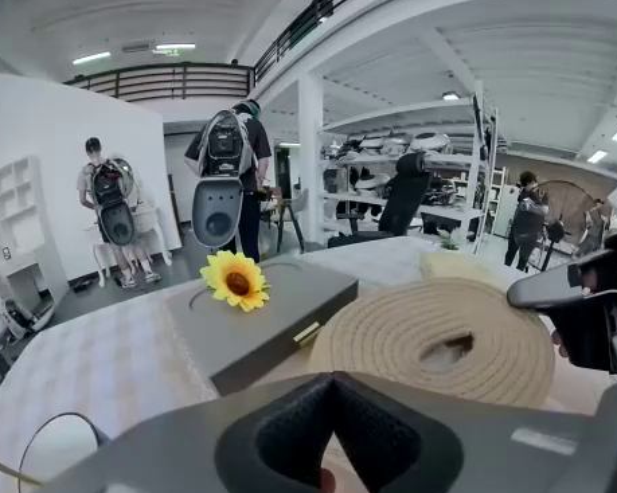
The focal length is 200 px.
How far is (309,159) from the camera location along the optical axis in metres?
2.66

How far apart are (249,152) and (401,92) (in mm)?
3467

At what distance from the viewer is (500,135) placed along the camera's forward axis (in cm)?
333.7

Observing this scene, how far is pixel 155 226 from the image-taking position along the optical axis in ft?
7.85

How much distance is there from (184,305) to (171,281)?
2.30 m

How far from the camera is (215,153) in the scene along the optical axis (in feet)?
3.90

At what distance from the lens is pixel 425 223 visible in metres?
2.20

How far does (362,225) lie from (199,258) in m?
2.24

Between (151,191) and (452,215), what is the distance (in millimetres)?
3529

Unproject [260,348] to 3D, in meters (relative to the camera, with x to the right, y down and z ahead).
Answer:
(-0.049, 0.097, 0.180)

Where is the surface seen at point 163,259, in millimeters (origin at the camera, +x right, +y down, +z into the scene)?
(-2142, 148, 2715)

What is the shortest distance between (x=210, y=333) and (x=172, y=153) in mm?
5729

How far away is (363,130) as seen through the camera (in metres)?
2.44

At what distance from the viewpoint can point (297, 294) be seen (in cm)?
26.3

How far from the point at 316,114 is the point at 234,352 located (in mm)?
2982

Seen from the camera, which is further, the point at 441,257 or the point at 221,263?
the point at 441,257

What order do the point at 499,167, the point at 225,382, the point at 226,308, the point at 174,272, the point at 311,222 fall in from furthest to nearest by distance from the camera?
the point at 499,167, the point at 311,222, the point at 174,272, the point at 226,308, the point at 225,382

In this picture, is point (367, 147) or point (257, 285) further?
point (367, 147)

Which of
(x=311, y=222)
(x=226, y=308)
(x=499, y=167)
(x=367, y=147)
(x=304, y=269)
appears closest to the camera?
(x=226, y=308)

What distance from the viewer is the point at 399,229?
127.8cm

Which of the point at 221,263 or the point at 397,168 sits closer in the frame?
the point at 221,263

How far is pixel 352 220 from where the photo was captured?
167.1 centimetres

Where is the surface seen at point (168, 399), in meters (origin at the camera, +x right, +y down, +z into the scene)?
(-0.159, 0.159, 0.164)
